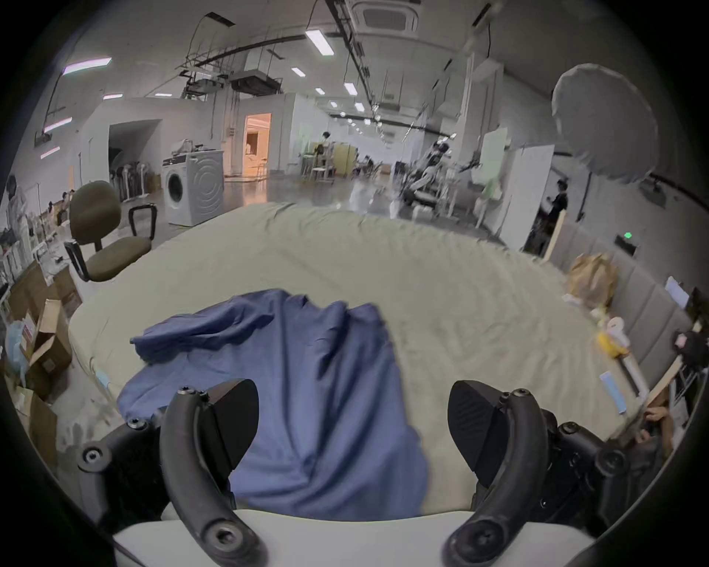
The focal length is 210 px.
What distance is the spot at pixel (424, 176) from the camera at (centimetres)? 369cm
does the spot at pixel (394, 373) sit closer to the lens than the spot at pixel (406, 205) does yes
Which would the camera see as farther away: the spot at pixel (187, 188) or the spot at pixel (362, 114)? the spot at pixel (362, 114)
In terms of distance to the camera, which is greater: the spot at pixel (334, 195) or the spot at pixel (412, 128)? the spot at pixel (412, 128)
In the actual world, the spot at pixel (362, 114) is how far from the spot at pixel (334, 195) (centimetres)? 425cm
